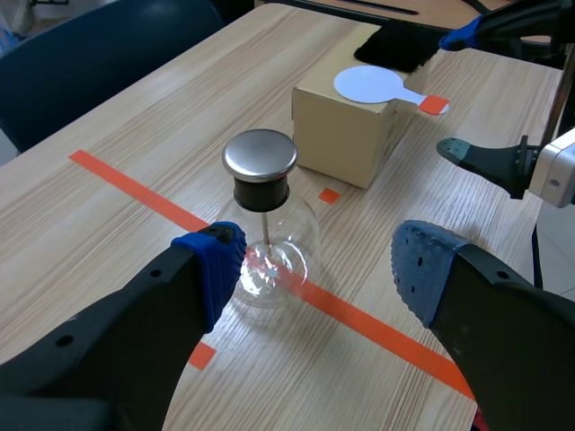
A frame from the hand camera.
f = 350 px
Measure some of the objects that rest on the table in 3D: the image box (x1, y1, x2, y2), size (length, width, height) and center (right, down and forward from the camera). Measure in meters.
glass bottle: [217, 129, 320, 308]; [0.078, 0.056, 0.155]; [-0.014, 0.013, 0.286] m

